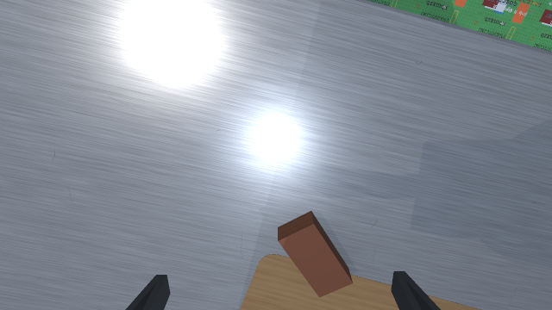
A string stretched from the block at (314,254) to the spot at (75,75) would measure 20 cm.
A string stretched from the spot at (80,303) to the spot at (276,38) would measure 28 cm.
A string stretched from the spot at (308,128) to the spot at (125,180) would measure 14 cm.
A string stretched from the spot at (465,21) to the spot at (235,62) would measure 104 cm.
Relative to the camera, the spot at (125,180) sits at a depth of 23 cm.
